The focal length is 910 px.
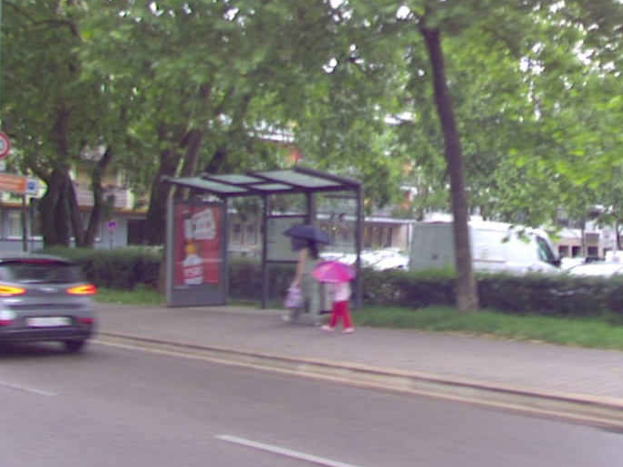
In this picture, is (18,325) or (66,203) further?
(66,203)

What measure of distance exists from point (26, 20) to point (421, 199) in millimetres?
51626

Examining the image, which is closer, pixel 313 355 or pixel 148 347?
pixel 313 355

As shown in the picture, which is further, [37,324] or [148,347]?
[148,347]

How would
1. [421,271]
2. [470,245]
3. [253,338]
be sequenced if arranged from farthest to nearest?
[421,271] > [470,245] > [253,338]

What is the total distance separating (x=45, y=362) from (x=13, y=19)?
1153 centimetres

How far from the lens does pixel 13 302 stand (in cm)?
1236

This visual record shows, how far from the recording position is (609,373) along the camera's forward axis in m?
10.2

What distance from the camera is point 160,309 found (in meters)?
20.7

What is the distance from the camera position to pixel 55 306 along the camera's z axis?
12491 mm

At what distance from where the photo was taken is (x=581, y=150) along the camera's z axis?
18.4 metres

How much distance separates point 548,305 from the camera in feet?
55.3

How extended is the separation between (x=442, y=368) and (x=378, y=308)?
636cm

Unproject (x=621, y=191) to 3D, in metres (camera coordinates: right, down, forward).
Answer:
(20.40, -2.65, 57.78)

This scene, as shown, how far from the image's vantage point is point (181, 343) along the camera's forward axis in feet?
46.8

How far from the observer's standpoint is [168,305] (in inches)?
879

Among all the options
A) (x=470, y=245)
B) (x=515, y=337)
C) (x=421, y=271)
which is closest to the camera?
(x=515, y=337)

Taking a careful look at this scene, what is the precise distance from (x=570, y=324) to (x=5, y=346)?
8.16m

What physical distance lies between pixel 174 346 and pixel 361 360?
3555 millimetres

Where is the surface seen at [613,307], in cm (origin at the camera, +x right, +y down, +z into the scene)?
(550, 134, 1608)

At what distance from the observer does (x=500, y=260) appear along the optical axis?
70.3ft

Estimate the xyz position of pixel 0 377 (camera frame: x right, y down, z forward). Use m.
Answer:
(-3.56, 1.62, 11.24)

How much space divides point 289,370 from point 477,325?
4005mm
